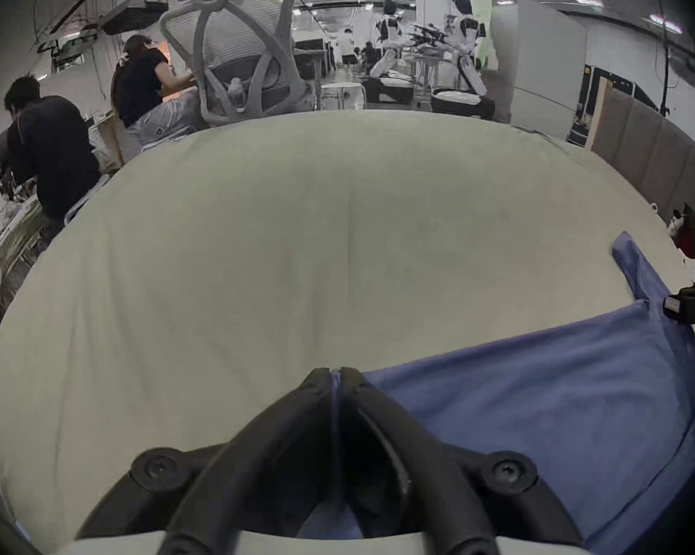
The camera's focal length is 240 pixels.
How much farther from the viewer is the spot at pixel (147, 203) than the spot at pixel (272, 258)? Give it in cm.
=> 11
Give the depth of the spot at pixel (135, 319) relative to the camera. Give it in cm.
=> 19
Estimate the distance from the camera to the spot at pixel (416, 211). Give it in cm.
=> 28
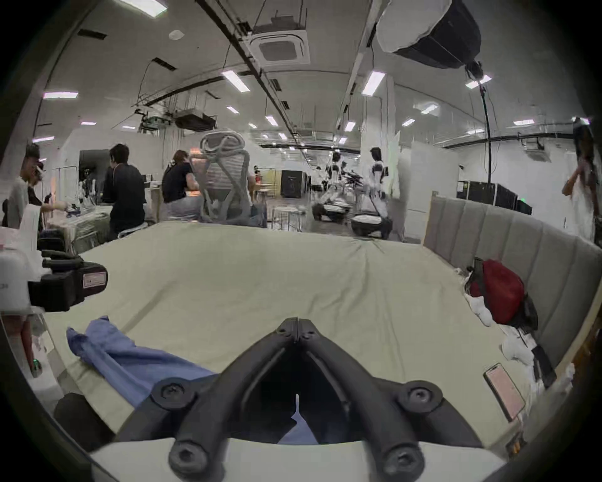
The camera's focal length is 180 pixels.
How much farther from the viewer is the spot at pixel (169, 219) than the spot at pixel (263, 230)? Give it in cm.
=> 39
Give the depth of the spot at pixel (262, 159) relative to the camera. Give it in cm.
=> 696
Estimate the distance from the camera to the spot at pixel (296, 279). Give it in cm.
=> 57
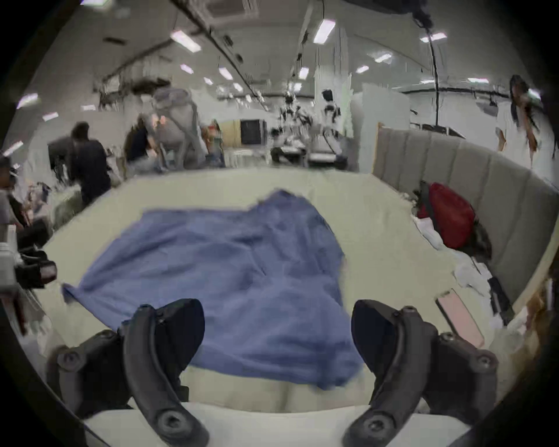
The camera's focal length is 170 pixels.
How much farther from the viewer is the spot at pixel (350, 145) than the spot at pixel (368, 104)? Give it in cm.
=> 91
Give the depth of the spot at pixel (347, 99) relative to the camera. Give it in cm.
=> 266
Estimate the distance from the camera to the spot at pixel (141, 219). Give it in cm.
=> 49
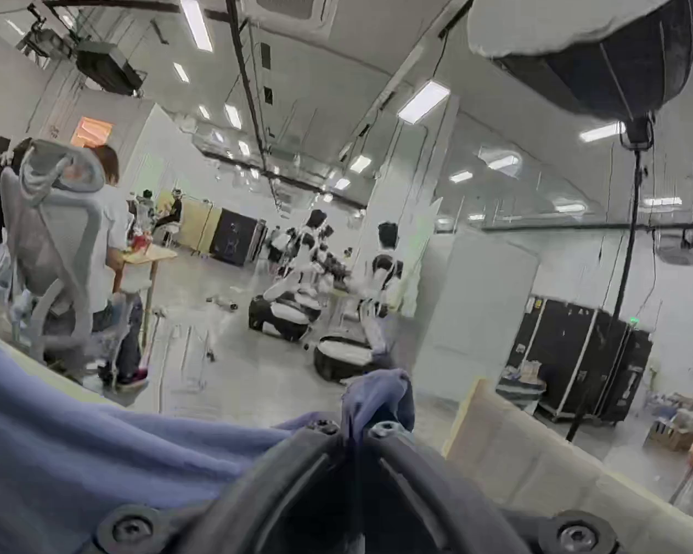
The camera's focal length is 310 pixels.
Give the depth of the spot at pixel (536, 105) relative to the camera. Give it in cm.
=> 426
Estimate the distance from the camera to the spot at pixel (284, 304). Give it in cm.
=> 369
